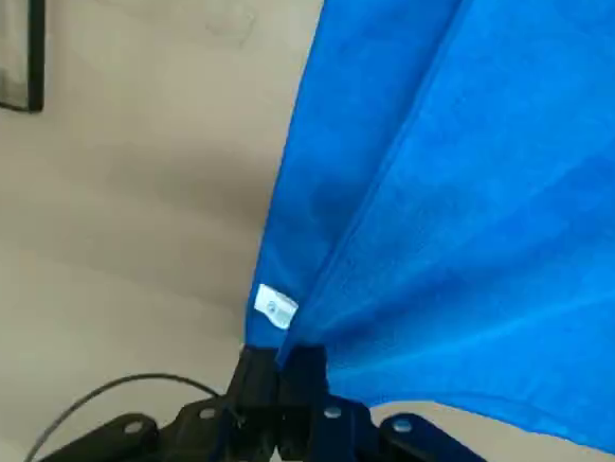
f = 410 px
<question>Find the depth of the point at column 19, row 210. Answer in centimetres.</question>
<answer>About 30.4 centimetres from the camera.</answer>
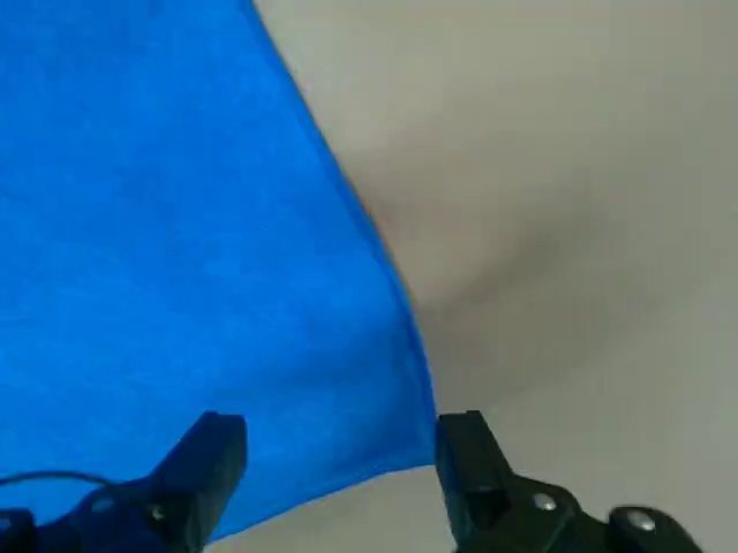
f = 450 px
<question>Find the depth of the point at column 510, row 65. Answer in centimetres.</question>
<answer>About 17.1 centimetres from the camera.</answer>
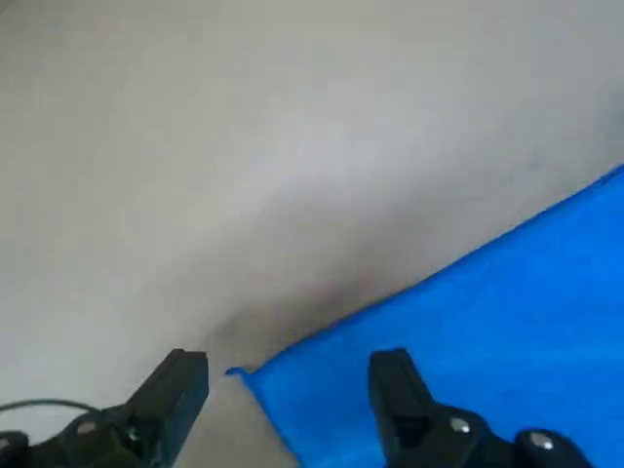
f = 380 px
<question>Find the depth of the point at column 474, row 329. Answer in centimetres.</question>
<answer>About 24.7 centimetres from the camera.</answer>
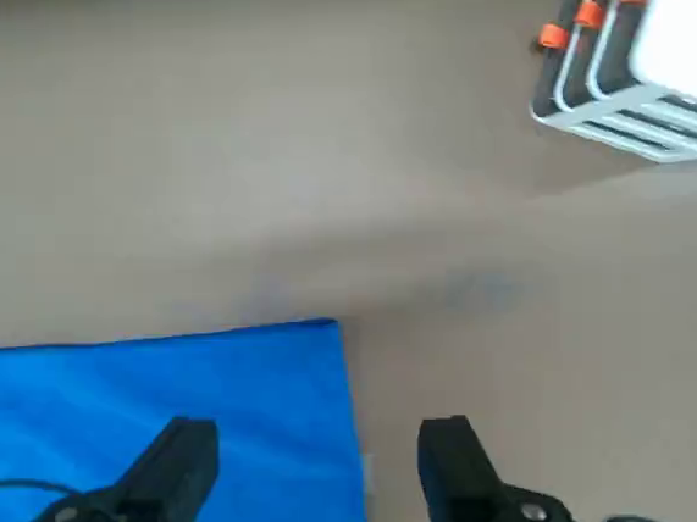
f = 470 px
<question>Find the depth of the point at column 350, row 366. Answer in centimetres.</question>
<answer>About 47.7 centimetres from the camera.</answer>
